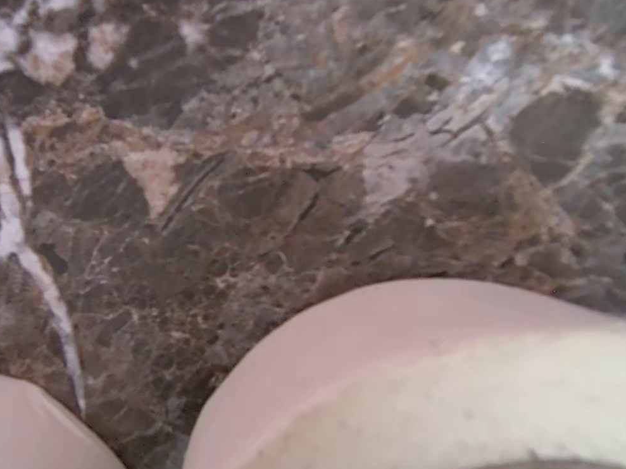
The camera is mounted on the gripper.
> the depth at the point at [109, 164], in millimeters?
93 mm.
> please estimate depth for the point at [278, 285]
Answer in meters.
0.099 m.
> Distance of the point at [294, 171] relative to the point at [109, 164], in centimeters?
4.2 cm.
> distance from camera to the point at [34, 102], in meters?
0.090 m.
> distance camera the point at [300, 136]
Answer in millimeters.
96 mm.
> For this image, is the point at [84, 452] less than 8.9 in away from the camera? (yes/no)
Yes.
